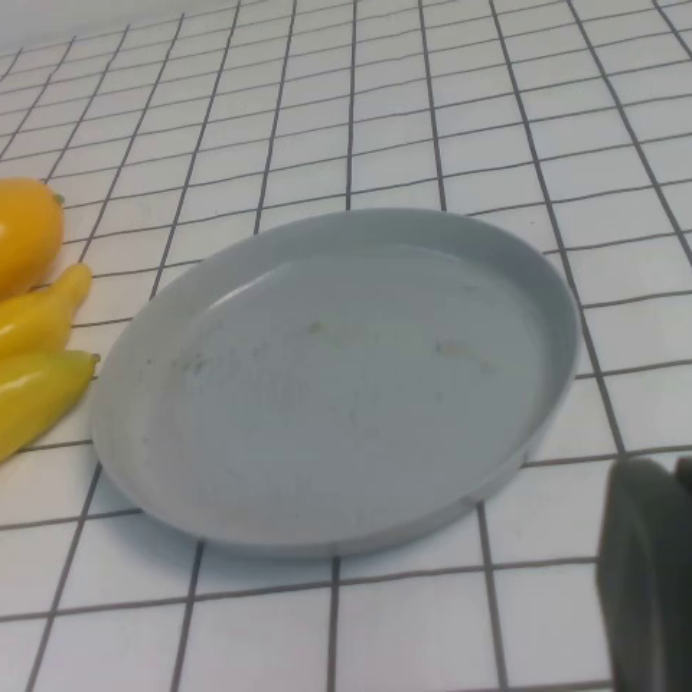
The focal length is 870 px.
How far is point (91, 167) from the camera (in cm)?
55.9
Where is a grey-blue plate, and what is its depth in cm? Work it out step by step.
Position in the image: (352, 374)
Endpoints: (92, 423), (578, 346)
Size in the image = sqrt((578 - 92)^2 + (423 - 346)^2) = 492 px
Physical size: about 19.0 cm
Depth = focal length * physical size / size in the image = 870 * 19.0 / 492 = 33.6 cm
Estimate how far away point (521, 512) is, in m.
0.294
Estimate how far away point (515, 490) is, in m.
0.302
